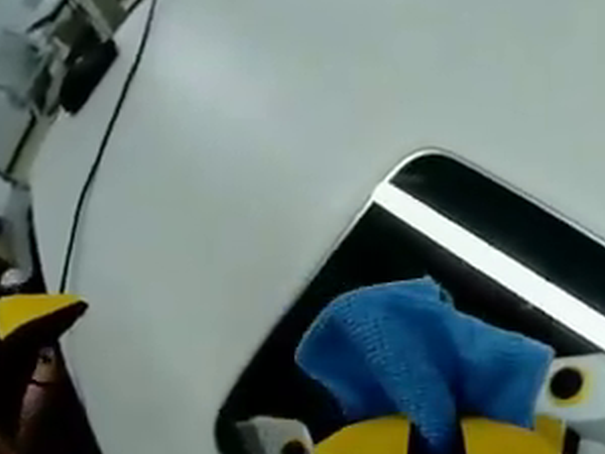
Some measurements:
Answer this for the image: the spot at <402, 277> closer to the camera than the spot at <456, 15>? yes
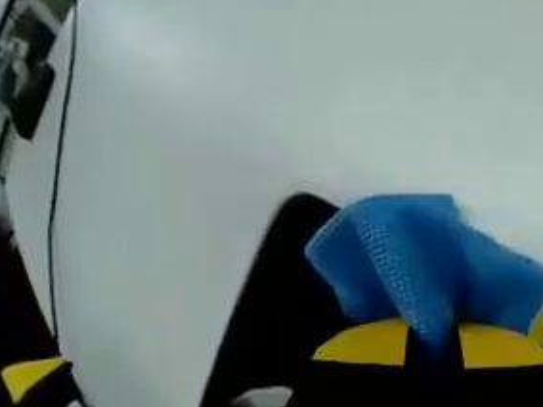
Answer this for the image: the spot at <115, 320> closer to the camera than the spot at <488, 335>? no
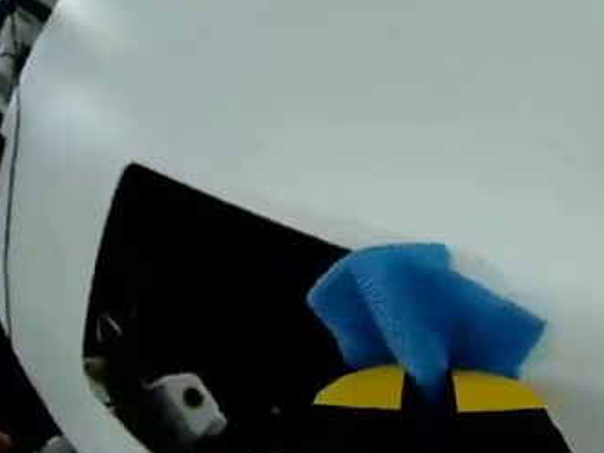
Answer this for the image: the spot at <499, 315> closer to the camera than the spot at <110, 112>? yes
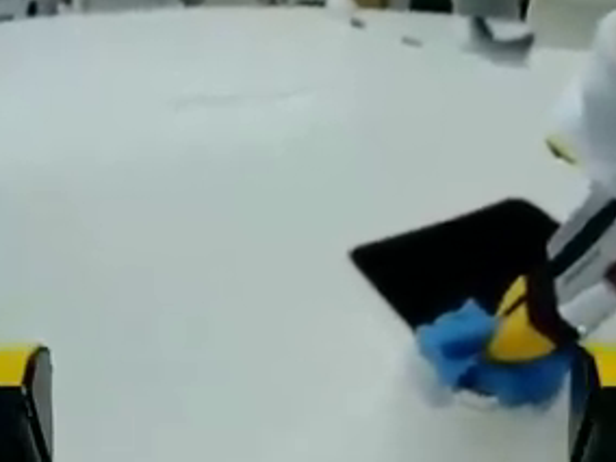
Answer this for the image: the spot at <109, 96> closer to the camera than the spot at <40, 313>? no
